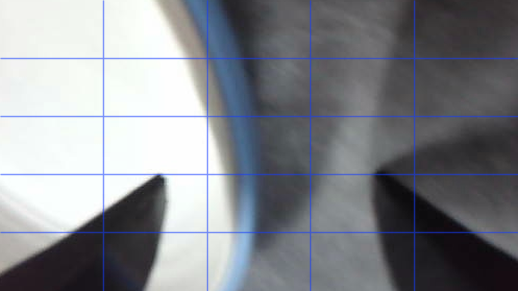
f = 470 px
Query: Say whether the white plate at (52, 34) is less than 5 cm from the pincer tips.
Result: No.
